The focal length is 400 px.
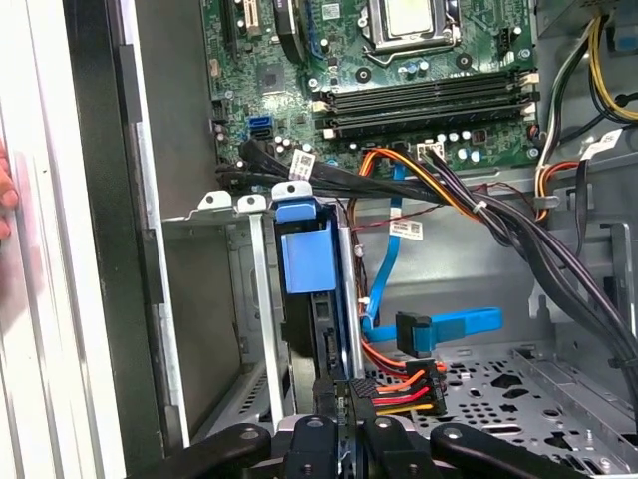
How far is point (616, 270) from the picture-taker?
0.292 meters

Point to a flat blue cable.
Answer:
[449,324]

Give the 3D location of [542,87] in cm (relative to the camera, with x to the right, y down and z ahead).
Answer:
(17.1, -12.0, 29.6)

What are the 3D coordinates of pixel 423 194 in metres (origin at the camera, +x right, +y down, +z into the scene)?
(0.068, -0.033, 0.254)

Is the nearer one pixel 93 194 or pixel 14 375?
pixel 93 194

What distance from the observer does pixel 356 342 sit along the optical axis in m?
0.182

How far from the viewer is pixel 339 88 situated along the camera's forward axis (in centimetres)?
30.4

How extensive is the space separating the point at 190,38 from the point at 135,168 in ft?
0.554

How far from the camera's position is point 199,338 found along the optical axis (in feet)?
0.803

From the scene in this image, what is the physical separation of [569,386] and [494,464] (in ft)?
0.680

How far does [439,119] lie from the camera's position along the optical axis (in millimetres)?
279

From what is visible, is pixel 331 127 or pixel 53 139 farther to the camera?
pixel 53 139

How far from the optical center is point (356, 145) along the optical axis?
0.976 feet

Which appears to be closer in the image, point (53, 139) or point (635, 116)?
point (635, 116)

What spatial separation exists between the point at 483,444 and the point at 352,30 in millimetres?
295

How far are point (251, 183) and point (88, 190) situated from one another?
0.397 feet

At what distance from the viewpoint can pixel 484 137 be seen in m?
0.291

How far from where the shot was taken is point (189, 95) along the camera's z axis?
0.879 feet
